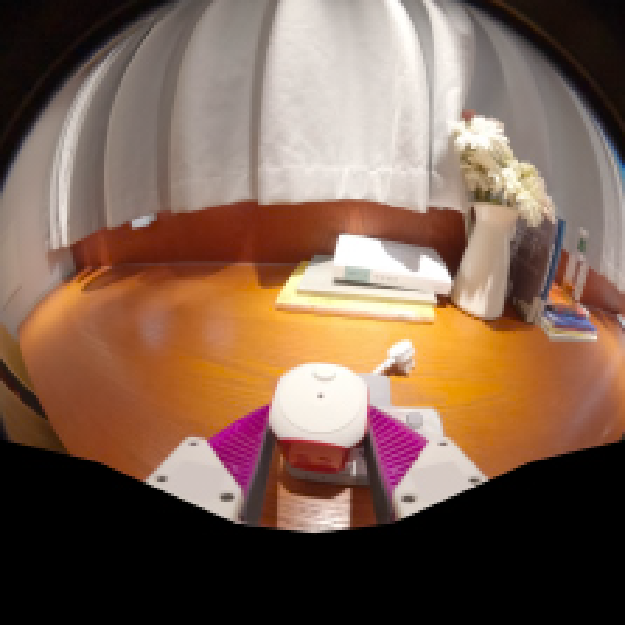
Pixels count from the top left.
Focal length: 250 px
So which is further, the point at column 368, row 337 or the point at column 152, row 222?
the point at column 152, row 222
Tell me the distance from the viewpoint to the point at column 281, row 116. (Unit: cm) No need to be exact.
approx. 30 cm
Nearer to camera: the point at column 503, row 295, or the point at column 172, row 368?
the point at column 172, row 368
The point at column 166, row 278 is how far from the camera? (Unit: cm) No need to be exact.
approx. 58 cm
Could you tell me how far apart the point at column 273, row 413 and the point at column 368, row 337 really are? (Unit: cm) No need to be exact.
approx. 25 cm
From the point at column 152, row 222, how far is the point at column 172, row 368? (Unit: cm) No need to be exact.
approx. 58 cm
